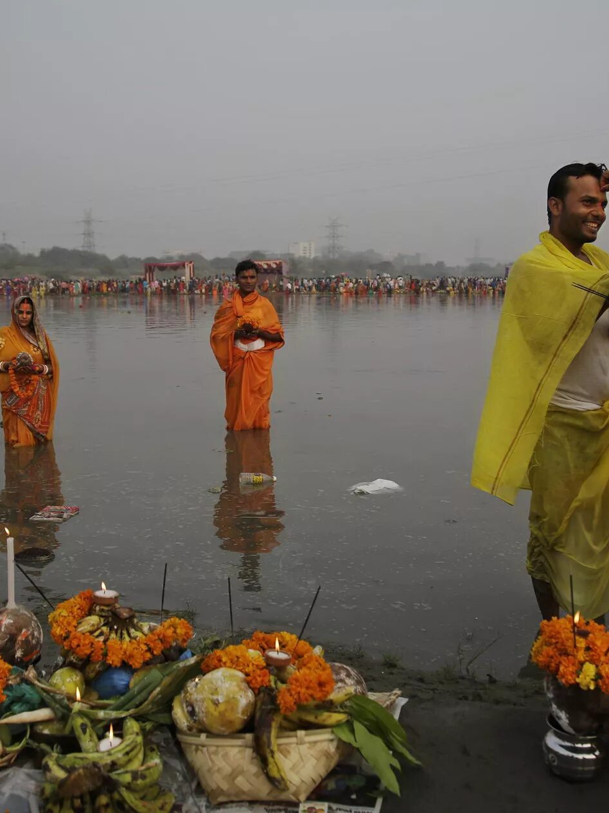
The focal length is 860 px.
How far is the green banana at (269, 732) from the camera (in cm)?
264.3
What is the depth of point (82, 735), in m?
2.732
